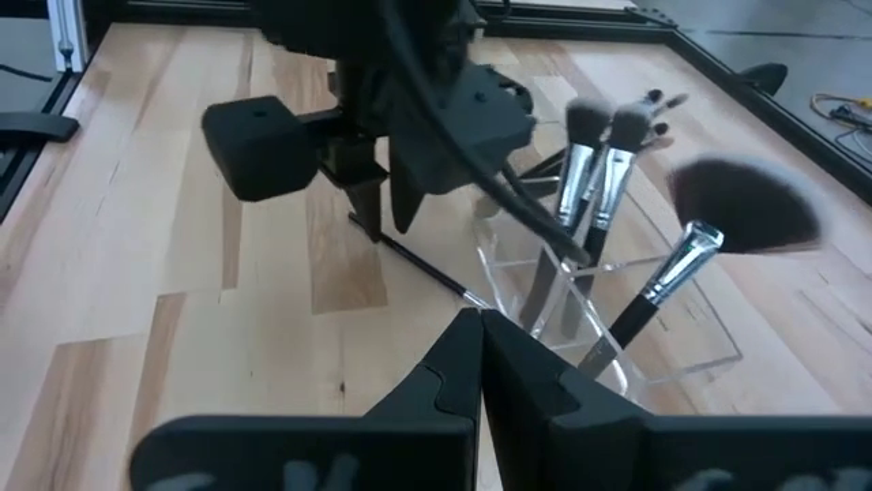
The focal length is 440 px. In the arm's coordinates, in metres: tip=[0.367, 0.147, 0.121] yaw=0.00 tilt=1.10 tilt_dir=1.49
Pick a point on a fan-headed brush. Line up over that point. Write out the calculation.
Fan-headed brush: pixel (743, 205)
Spot straight below the gripper: (417, 477)
Gap right in the picture ~ 0.127 m
Gap up in the picture ~ 0.084 m
Picture right, in the arm's axes = (cos(yaw), sin(yaw)) = (cos(0.00), sin(0.00)) = (1.000, 0.000)
Picture up, in the arm's axes = (-sin(yaw), cos(yaw)) = (0.000, 1.000)
Move = gap right * picture right + gap up * picture up = 0.127 * (1.000, 0.000) + 0.084 * (0.000, 1.000) = (0.127, 0.084) m
New position = tip + move = (0.367, 0.147) + (0.127, 0.084) = (0.494, 0.231) m
Distance to move = sqrt(0.127**2 + 0.084**2) = 0.152 m
Already lined up (within 0.02 m)? 0.152 >= 0.02, so no
